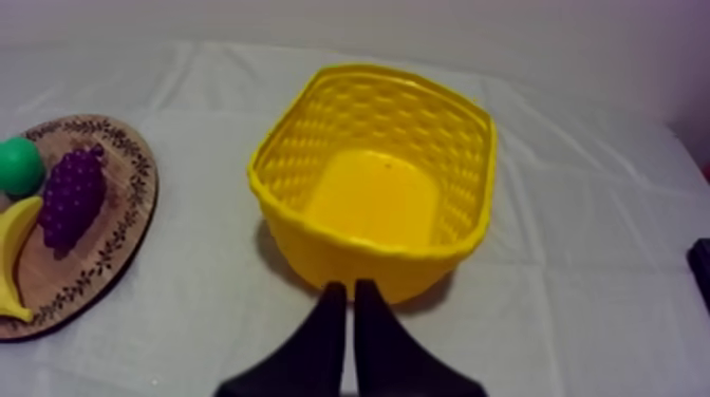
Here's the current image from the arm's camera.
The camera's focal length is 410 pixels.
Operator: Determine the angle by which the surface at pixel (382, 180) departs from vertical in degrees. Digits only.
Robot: 90
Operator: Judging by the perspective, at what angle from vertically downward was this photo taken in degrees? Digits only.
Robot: 42
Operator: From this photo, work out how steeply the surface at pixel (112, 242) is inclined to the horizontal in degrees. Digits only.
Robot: 7
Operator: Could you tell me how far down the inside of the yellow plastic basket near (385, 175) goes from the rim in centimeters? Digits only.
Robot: 10.2
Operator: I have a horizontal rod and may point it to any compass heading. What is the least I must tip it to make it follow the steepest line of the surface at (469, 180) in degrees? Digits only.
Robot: 74
